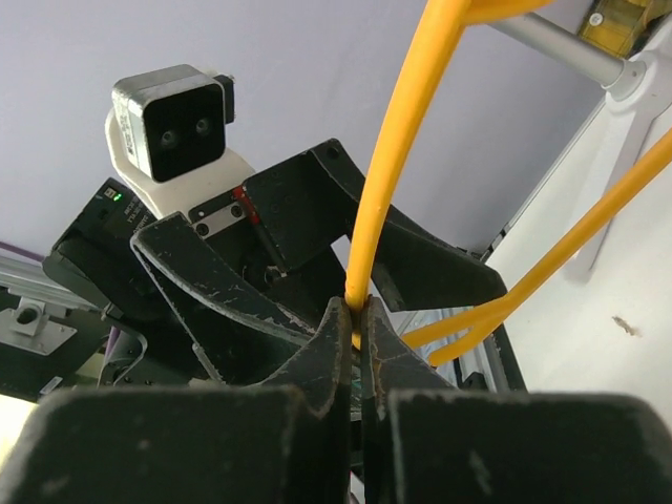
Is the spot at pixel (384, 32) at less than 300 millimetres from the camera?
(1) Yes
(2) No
2
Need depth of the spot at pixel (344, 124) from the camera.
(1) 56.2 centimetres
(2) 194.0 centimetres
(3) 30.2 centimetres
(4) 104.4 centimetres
1
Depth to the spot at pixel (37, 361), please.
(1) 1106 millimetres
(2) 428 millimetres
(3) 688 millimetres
3
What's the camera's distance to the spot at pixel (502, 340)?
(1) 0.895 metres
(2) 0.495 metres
2
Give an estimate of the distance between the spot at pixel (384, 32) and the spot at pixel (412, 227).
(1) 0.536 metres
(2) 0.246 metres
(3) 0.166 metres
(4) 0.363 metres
4
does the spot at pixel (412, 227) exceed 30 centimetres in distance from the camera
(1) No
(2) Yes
1
